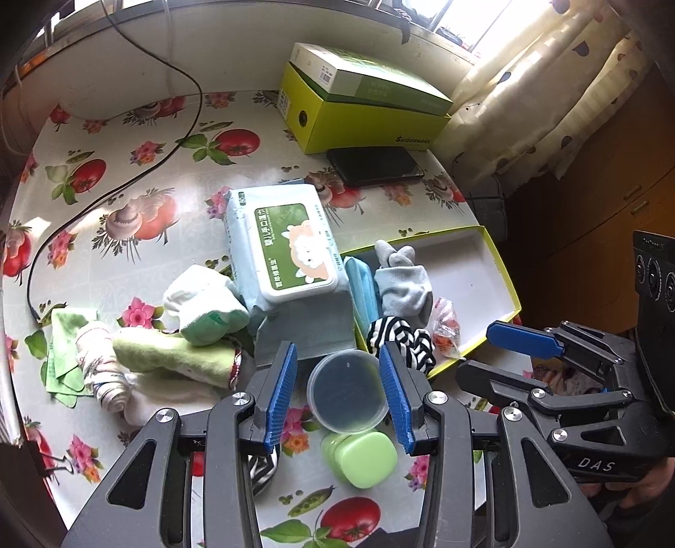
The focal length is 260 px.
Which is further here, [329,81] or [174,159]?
[174,159]

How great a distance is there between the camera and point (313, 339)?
0.226 m

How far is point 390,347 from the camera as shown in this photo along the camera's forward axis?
114 mm

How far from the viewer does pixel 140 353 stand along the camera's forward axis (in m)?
0.154

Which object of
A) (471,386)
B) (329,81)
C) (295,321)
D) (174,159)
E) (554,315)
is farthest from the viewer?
(554,315)

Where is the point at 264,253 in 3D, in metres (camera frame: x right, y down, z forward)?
(-0.058, -0.024, 0.204)

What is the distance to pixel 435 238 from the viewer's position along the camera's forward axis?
0.337 m

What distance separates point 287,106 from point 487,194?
677 mm

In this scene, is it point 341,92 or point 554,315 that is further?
point 554,315

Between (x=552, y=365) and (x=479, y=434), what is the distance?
1.171 meters

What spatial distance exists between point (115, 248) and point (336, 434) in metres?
0.309

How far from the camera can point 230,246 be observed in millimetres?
231

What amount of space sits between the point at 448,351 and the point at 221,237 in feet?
0.939

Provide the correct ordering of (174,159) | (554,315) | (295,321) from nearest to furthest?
(295,321) < (174,159) < (554,315)

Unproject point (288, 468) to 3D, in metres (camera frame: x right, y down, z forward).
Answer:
(-0.046, 0.180, 0.203)

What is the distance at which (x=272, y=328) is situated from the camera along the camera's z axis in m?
0.205

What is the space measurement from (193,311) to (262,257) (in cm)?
7.0

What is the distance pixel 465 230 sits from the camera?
0.358 m

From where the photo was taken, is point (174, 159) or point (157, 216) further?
point (174, 159)

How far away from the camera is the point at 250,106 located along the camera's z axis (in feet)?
1.190

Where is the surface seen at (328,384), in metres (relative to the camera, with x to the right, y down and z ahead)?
(-0.006, 0.079, 0.190)

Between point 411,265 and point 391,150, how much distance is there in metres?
0.252

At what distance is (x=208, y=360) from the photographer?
0.173 m
